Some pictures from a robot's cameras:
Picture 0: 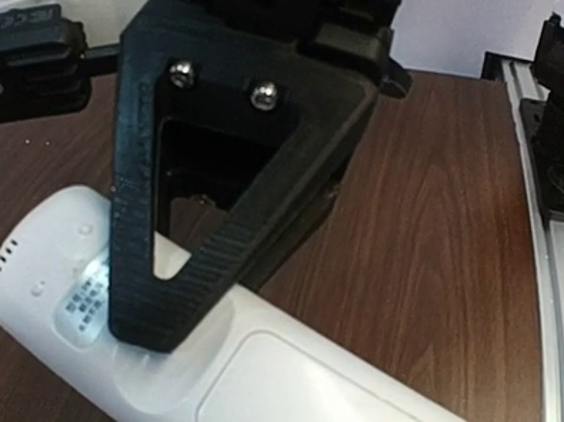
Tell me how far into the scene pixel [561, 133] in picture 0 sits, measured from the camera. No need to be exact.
About 40 cm
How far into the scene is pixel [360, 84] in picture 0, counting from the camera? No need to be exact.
About 11 cm
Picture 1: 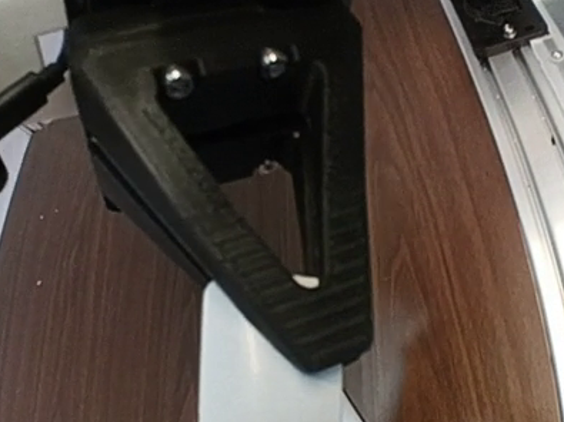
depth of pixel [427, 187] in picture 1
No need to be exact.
About 35 cm
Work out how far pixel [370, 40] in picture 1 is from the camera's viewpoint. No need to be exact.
About 45 cm
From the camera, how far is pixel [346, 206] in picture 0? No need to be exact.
About 42 cm
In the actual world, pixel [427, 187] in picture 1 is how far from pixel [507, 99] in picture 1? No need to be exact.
About 10 cm
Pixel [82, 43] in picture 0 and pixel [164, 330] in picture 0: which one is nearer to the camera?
Pixel [164, 330] in picture 0
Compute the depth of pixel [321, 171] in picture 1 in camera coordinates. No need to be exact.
About 10 cm
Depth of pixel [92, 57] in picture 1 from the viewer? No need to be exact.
About 9 cm
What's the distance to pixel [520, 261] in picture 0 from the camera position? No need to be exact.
About 36 cm
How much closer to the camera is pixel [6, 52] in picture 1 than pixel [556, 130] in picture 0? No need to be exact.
31 cm
